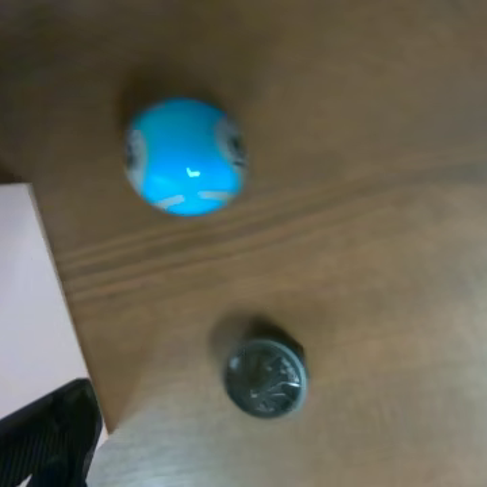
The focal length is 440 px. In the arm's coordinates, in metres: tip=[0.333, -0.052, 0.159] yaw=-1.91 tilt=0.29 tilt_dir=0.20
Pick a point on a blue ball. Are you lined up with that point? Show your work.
Blue ball: at (186, 153)
Spot straight below the gripper: (356, 250)
Error right in the image ≈ -0.079 m
Error up in the image ≈ 0.056 m
Image right, in the arm's axes = (cos(yaw), sin(yaw)) = (cos(-1.91), sin(-1.91)) = (-0.333, -0.943)
Image up, in the arm's axes = (-sin(yaw), cos(yaw)) = (0.943, -0.333)
Move = error right · image right + error up · image up = -0.079 · (-0.333, -0.943) + 0.056 · (0.943, -0.333) = (0.079, 0.056) m
New position = tip + move = (0.333, -0.052) + (0.079, 0.056) = (0.412, 0.004) m
Distance to move = √(0.079² + 0.056²) = 0.097 m
Lined up (within 0.02 m)? 0.097 ≥ 0.02, so no
